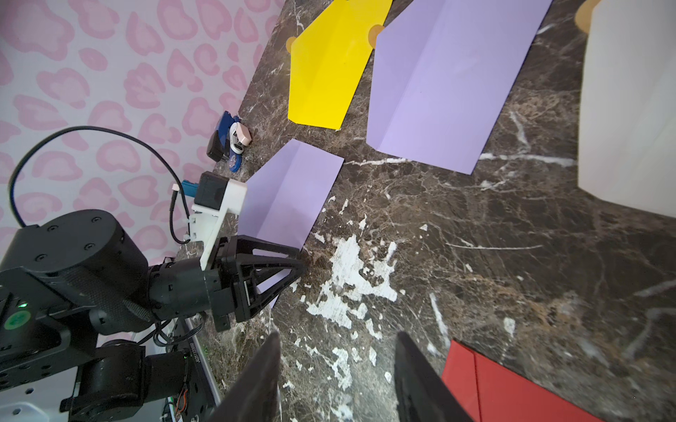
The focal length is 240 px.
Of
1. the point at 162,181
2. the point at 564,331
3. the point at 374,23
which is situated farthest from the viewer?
the point at 162,181

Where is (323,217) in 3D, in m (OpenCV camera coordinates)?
(-0.016, 0.007, 0.319)

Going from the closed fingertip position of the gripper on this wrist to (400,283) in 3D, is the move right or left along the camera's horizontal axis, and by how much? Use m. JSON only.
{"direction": "right", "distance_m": 0.064}

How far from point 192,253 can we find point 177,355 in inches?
8.04

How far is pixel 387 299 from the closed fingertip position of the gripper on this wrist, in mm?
155

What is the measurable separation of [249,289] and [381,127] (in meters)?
0.232

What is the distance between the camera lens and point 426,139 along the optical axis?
25.4 centimetres

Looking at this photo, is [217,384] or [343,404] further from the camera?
[217,384]

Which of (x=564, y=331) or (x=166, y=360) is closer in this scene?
(x=564, y=331)

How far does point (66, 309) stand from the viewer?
0.629 feet

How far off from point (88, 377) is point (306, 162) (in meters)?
0.398

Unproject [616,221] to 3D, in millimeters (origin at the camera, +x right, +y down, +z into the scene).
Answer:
(186, 6, 157)

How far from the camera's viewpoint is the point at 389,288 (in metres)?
0.239

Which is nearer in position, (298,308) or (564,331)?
(564,331)

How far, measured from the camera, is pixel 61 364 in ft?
0.668

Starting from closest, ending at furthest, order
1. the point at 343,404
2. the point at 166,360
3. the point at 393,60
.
the point at 343,404 < the point at 393,60 < the point at 166,360

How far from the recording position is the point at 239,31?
574mm

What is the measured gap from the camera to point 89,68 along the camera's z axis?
1.457 feet

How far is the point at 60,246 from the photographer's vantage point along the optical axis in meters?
0.175

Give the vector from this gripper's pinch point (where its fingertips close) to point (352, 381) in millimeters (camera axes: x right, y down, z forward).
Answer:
(16, 109, 143)

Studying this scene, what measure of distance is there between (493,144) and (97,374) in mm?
541

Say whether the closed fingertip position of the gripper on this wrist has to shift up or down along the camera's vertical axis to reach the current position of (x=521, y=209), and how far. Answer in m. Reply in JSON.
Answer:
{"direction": "up", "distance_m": 0.052}

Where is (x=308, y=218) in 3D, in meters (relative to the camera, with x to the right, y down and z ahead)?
(-0.038, 0.009, 0.335)

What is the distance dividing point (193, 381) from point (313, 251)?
0.306 m

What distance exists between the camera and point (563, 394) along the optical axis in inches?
5.97

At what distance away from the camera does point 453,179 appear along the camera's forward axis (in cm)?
22.7

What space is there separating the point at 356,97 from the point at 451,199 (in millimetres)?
201
